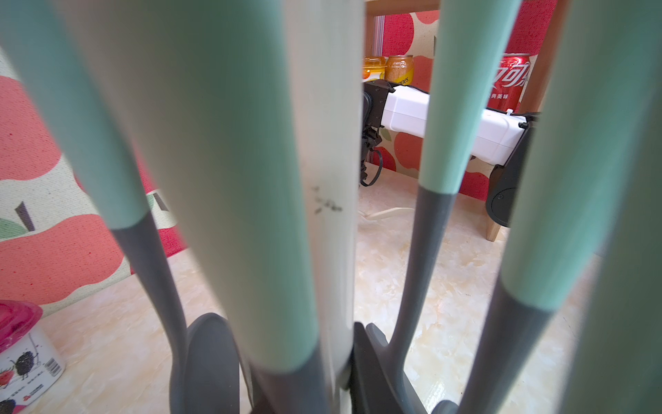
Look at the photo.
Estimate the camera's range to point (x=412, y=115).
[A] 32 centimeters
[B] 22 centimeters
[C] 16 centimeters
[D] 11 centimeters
A
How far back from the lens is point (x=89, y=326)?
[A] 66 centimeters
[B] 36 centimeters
B
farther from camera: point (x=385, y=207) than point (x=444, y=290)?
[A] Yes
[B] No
A
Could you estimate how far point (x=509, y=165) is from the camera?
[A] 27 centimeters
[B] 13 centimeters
A
